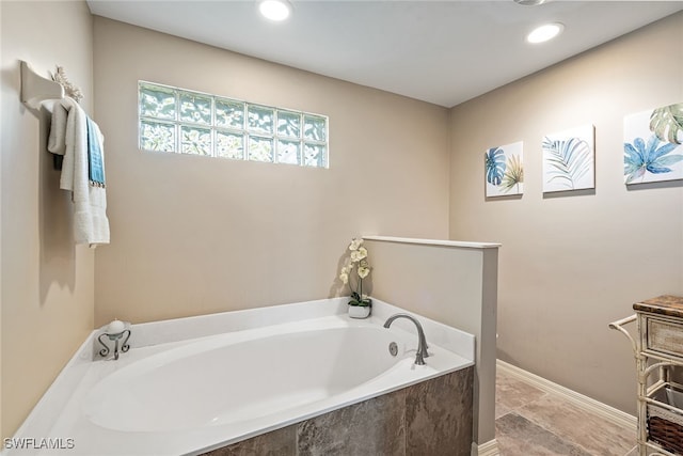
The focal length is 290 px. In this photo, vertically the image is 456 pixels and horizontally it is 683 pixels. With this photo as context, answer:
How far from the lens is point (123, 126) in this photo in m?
1.76

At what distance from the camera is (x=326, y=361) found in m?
2.10

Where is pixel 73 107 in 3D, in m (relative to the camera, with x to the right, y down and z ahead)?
(-1.06, -0.48, 1.13)

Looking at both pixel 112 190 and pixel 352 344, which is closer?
pixel 112 190

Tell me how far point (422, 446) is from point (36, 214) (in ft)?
6.22

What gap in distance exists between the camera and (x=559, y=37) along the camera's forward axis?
1.86 metres

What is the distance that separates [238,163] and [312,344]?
4.64ft

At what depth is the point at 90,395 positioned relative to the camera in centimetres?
126

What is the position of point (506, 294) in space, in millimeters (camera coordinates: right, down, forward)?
(1442, 579, 2498)

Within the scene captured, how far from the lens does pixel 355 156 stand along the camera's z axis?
2.55 metres

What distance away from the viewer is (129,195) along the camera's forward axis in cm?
176

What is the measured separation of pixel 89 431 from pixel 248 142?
178 centimetres

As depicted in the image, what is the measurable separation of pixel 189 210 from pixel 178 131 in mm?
548

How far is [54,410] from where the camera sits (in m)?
1.11

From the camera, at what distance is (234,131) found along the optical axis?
6.89 feet

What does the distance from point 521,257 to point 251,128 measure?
7.92 feet

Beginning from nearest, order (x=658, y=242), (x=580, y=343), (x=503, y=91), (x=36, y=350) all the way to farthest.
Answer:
(x=36, y=350)
(x=658, y=242)
(x=580, y=343)
(x=503, y=91)

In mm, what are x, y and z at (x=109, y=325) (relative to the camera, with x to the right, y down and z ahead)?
(-1323, 553, 1628)

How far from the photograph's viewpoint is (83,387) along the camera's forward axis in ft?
4.34

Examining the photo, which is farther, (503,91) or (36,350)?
(503,91)

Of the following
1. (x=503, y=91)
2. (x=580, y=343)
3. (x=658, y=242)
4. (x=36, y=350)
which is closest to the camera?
(x=36, y=350)

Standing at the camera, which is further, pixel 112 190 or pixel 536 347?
pixel 536 347

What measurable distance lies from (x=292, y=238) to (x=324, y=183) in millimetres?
539
